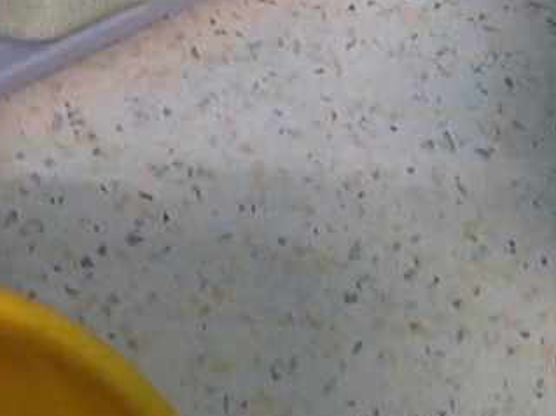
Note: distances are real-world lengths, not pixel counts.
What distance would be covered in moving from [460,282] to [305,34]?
82 millimetres

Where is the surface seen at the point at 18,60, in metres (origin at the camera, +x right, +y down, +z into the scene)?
(-0.070, -0.039, 0.176)

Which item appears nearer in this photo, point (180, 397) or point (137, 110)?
point (180, 397)

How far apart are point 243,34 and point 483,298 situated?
0.10 m

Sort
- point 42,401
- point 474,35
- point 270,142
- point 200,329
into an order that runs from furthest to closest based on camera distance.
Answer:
point 474,35, point 270,142, point 200,329, point 42,401

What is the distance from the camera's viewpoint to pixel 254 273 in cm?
16.4

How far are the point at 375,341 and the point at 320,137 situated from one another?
2.15 inches

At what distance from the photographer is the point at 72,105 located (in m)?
0.18

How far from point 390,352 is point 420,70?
0.08 meters

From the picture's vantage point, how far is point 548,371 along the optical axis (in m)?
0.16

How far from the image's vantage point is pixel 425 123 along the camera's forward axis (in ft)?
0.61

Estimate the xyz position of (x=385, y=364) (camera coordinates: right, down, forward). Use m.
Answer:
(0.024, 0.035, 0.159)

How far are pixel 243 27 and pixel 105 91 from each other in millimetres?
45

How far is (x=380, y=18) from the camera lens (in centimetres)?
20.1

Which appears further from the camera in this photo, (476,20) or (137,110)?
(476,20)

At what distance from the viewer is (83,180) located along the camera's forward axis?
170mm

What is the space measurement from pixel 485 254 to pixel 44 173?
0.11 m

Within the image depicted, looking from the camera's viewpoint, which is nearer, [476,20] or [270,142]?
[270,142]

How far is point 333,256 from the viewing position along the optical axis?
0.17m

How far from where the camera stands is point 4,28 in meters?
0.17

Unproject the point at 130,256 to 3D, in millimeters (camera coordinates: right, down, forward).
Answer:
(-35, 11, 163)

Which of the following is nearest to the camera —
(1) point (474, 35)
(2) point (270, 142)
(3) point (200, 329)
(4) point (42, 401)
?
(4) point (42, 401)

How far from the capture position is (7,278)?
157 millimetres
